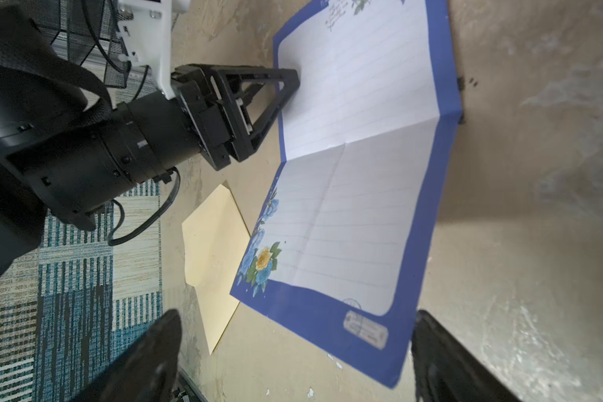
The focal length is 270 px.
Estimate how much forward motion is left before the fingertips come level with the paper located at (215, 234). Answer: 26.4 centimetres or so.
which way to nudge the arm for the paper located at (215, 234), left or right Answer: From what I can see, left.
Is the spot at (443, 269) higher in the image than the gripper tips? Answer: Yes.
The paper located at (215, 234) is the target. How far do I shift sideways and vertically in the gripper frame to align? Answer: The gripper should go 12.7 centimetres left and 17.2 centimetres down.
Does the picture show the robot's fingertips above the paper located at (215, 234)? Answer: No.
